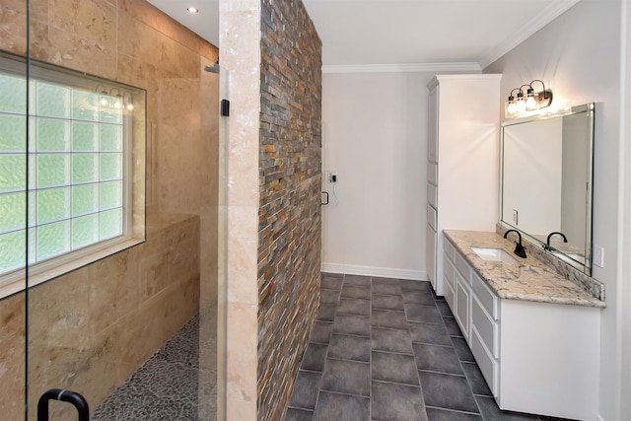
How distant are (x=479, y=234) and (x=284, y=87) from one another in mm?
2636

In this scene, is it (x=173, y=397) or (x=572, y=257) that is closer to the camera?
(x=173, y=397)

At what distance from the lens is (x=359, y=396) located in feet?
7.60

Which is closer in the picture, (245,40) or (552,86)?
(245,40)

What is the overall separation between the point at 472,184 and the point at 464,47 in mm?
1424

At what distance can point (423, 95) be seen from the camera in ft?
14.2

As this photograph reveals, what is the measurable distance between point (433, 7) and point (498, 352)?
2516 millimetres

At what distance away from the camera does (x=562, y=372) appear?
6.82 ft

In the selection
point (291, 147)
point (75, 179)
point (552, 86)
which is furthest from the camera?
point (552, 86)

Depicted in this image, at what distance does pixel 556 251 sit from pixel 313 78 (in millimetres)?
2232

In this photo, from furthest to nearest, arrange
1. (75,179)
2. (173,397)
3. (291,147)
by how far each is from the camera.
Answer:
(291,147) > (173,397) > (75,179)

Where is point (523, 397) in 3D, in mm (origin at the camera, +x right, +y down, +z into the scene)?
(1267, 1143, 2125)

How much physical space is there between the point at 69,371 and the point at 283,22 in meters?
1.89

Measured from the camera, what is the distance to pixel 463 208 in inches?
146

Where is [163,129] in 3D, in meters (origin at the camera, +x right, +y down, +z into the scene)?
(-0.67, -0.35, 1.53)

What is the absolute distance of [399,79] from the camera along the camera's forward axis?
4.35 meters

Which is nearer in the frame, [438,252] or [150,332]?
[150,332]

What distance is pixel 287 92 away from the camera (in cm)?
202

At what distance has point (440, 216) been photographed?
376 cm

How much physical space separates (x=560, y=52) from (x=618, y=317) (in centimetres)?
184

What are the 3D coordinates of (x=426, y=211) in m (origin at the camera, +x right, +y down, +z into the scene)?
(1.41, 0.01, 4.42)

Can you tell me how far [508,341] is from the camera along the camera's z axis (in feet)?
6.98

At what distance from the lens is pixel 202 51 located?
2904 mm
